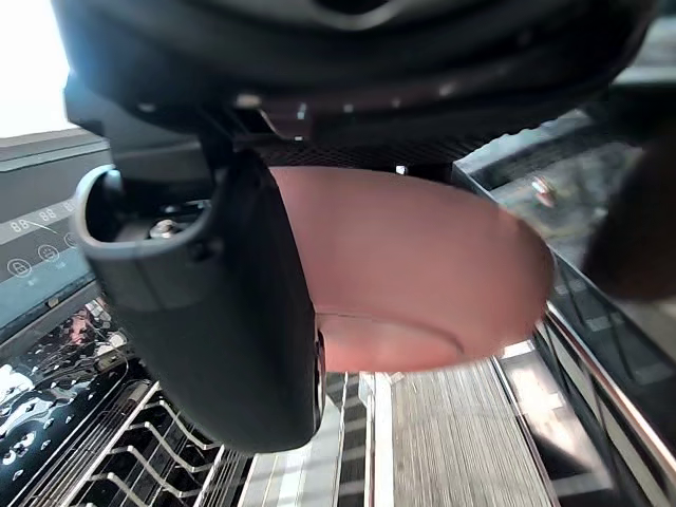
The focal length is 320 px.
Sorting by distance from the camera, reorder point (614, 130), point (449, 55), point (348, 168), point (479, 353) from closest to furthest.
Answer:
point (449, 55), point (348, 168), point (479, 353), point (614, 130)

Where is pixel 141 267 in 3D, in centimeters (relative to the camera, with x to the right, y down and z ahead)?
(-3.0, 0.1, 4.7)

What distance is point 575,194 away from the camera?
18.2cm

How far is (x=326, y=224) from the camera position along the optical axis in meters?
0.088

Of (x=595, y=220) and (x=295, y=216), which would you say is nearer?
(x=295, y=216)

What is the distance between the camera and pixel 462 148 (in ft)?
0.245

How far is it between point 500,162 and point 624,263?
0.328 ft

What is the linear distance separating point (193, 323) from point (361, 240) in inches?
1.96

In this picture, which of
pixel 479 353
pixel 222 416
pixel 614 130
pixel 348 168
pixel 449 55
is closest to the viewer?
pixel 449 55

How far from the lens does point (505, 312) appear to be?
0.112 m

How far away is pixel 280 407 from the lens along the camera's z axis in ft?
0.224

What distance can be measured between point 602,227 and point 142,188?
0.666 ft

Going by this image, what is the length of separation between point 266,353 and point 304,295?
0.061 feet

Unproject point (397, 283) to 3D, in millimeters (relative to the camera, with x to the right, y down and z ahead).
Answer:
(16, 8, 94)

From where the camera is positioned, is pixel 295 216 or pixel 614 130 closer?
pixel 295 216

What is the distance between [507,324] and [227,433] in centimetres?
9.8

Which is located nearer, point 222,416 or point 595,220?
point 222,416

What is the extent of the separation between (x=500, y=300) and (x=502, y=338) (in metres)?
0.021

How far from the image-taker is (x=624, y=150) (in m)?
0.157

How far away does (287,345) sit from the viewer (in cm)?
6.6

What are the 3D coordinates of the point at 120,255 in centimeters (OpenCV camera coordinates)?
(-3.2, 0.0, 4.6)

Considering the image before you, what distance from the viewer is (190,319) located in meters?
0.052

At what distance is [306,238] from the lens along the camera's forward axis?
87 millimetres
